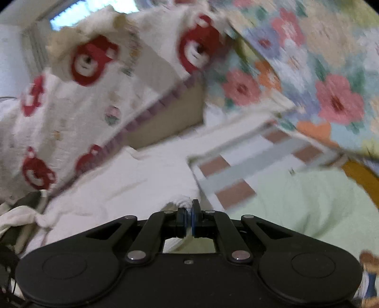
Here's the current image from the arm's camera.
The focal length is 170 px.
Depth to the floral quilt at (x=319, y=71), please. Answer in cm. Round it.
33 centimeters, roughly.
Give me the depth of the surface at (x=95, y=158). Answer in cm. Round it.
Around 73 centimeters.
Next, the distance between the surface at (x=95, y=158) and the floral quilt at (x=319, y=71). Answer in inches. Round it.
I get 35 inches.
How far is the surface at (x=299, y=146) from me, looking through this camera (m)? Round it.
Maybe 0.38 meters.
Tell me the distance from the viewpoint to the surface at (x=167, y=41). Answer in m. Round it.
That's 0.57 meters.
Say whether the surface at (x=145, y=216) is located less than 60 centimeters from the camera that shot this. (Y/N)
Y.
